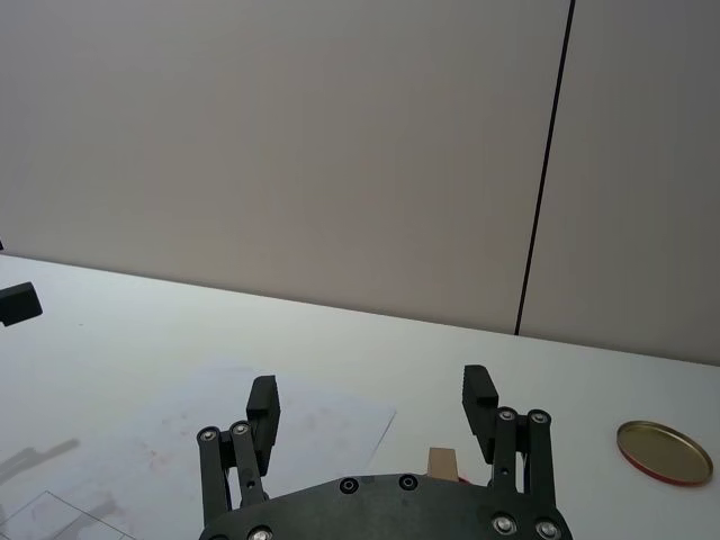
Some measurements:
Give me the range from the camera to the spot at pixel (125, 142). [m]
0.599
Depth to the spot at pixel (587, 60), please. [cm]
40.9
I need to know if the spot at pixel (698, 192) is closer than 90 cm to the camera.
yes
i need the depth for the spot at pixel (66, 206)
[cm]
67.5
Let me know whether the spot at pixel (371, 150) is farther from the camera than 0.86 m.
no
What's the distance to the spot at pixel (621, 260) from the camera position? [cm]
46.6
